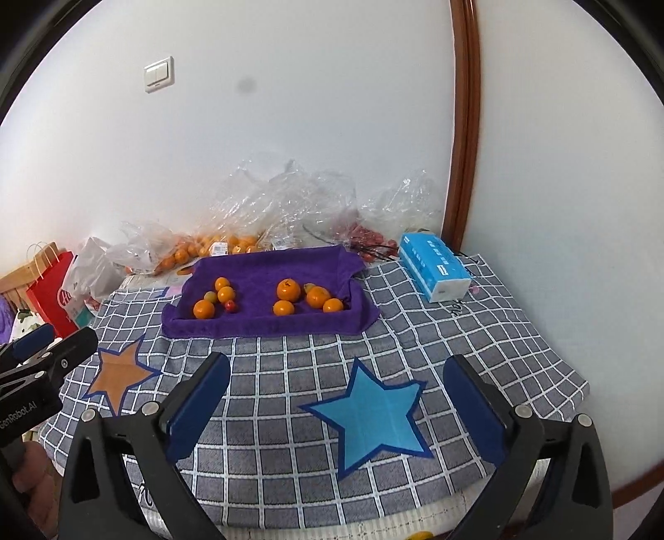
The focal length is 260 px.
how far apart the surface at 190,100 and the surface at 364,283
A) 1.886 metres B) 1.077 metres C) 0.615 metres
-> C)
Tell me the distance from the camera to the surface at 157,235.
A) 0.481 metres B) 0.959 metres
-> A)
In the actual world, the surface at 351,410 is how far from the surface at 355,102?
A) 1.366 metres B) 0.435 metres C) 0.933 metres D) 0.637 metres
-> D)
What's the depth to the surface at 351,410?
A) 0.297 metres B) 0.526 metres
-> A)
How far from the camera would you say the surface at 302,387 is?
A) 0.329 metres B) 1.118 metres C) 0.607 metres
-> A)
From the viewpoint of this shot, is the surface at 317,428 under 0.21 metres away?
A) No B) Yes
-> A)
